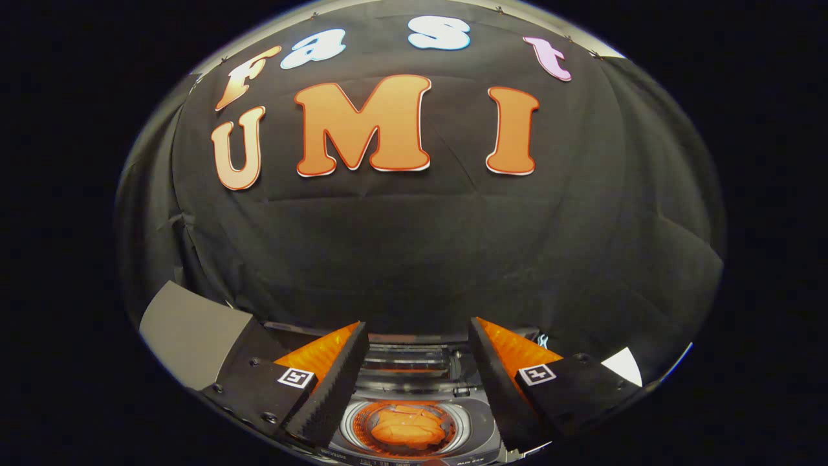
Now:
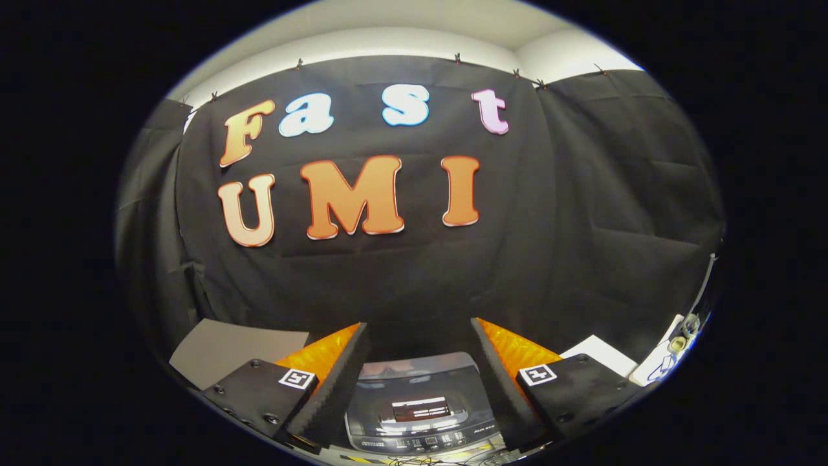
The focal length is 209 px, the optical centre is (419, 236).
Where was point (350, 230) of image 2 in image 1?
[353, 165]
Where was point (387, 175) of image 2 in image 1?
[409, 96]
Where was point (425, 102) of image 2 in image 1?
[465, 32]
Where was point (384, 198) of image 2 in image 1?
[403, 124]
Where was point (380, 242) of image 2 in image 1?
[394, 184]
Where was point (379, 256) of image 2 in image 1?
[391, 204]
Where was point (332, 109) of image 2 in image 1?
[345, 38]
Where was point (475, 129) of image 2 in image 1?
[531, 67]
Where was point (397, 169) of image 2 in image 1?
[425, 90]
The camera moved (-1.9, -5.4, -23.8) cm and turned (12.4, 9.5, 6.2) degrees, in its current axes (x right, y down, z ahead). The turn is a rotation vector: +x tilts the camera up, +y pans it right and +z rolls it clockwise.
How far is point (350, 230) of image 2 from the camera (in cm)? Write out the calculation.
Match in image 1: (353, 165)
Lens distortion: too large to triangulate
Depth ≈ 74.1 cm
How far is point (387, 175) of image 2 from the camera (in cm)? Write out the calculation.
Match in image 1: (409, 96)
Lens distortion: too large to triangulate
Depth ≈ 73.7 cm
